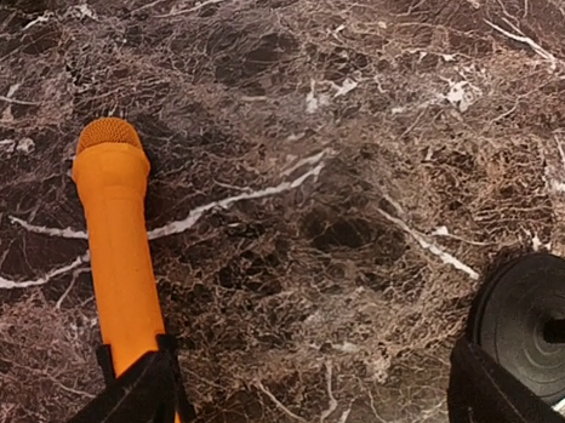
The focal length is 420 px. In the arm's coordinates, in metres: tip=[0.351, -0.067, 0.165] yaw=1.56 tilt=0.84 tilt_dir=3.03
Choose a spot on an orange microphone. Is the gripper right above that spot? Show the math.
Orange microphone: pixel (112, 167)
Spot straight below the gripper: (282, 346)
Error right in the picture: about -0.100 m
Error up in the picture: about 0.094 m
Picture right, in the arm's axes = (cos(yaw), sin(yaw)) = (cos(1.56), sin(1.56)) = (0.011, 1.000)
Picture up, in the arm's axes = (-sin(yaw), cos(yaw)) = (-1.000, 0.011)
Move = error right * picture right + error up * picture up = -0.100 * (0.011, 1.000) + 0.094 * (-1.000, 0.011) = (-0.095, -0.099) m
New position = tip + move = (0.351, -0.067) + (-0.095, -0.099) = (0.256, -0.166) m
Distance to move = sqrt((-0.095)^2 + (-0.099)^2) = 0.137 m
Lined up (within 0.02 m)? 0.137 >= 0.02, so no
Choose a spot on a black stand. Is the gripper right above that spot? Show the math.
Black stand: pixel (535, 319)
Spot straight below the gripper: (282, 346)
Error right in the picture: about 0.163 m
Error up in the picture: about 0.004 m
Picture right, in the arm's axes = (cos(yaw), sin(yaw)) = (cos(1.56), sin(1.56)) = (0.011, 1.000)
Picture up, in the arm's axes = (-sin(yaw), cos(yaw)) = (-1.000, 0.011)
Move = error right * picture right + error up * picture up = 0.163 * (0.011, 1.000) + 0.004 * (-1.000, 0.011) = (-0.002, 0.163) m
New position = tip + move = (0.351, -0.067) + (-0.002, 0.163) = (0.349, 0.096) m
Distance to move = sqrt((-0.002)^2 + 0.163^2) = 0.163 m
Lined up (within 0.02 m)? 0.163 >= 0.02, so no
